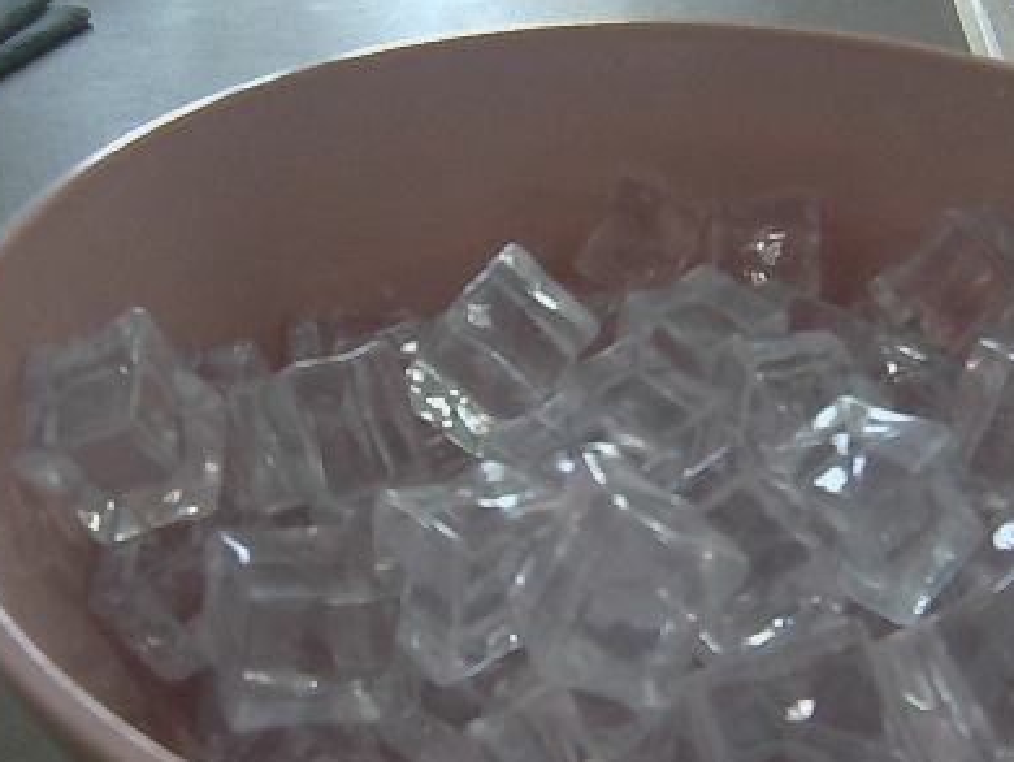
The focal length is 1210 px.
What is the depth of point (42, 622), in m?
0.157
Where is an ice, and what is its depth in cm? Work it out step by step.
Position in the image: (120, 414)
Endpoints: (23, 474), (214, 392)
Span in the image = sqrt((214 - 23)^2 + (474 - 392)^2) = 208 px
Physical span: about 3.3 cm
Distance from the camera = focal length * physical span / span in the image = 1210 * 3.3 / 208 = 19.2 cm
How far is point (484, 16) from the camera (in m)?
0.536
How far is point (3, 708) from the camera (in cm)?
22.9
